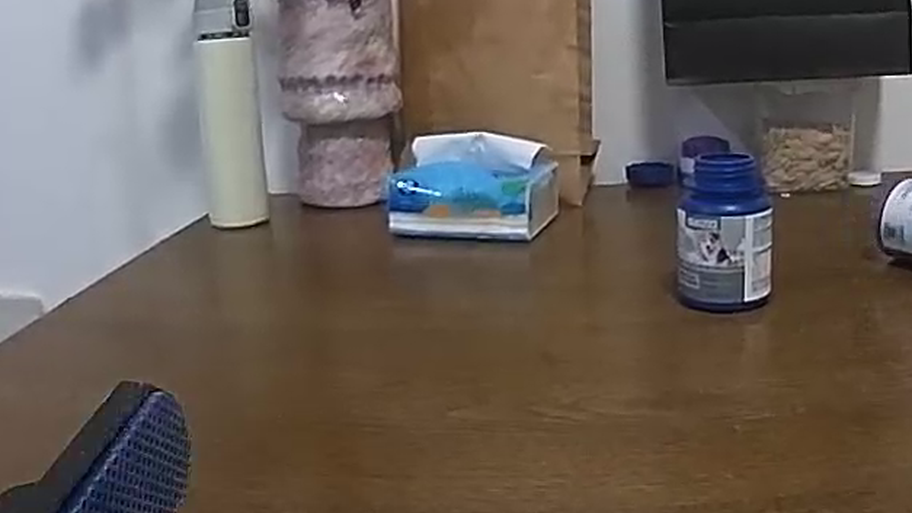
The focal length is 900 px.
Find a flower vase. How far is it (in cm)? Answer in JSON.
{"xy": [339, 61], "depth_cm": 88.6}
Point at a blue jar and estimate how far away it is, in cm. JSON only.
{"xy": [719, 211], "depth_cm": 56.3}
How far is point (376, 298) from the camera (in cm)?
62.5
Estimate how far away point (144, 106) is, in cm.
102.0
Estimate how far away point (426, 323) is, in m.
0.577
